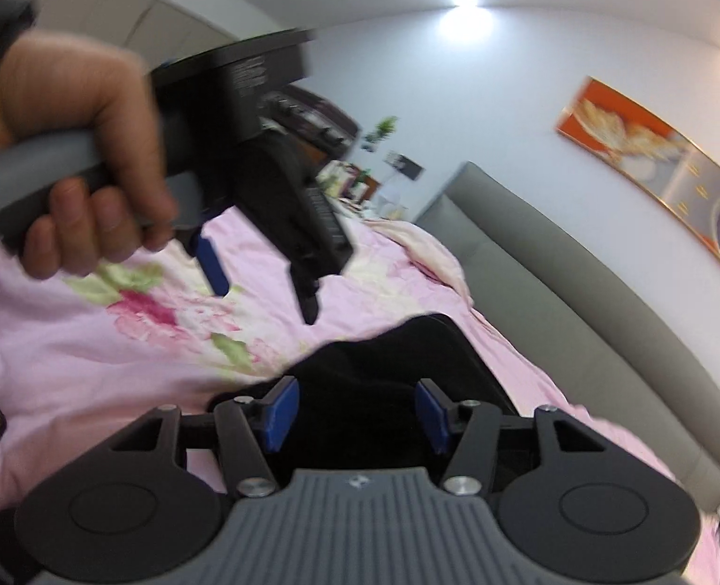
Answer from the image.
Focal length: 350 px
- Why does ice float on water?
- Ice is less dense than liquid water.
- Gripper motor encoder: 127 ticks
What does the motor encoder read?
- 127 ticks
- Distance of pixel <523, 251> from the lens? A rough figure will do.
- It's about 132 centimeters away.
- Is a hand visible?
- Yes, at the left
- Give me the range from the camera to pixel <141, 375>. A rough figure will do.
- 21 centimeters.
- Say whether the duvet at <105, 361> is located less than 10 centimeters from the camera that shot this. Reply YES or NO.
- NO
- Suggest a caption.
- Tilted gripper's-eye view of a bedroom
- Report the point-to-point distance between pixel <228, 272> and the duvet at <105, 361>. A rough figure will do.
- It comes to 23 centimeters.
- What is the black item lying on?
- The bed
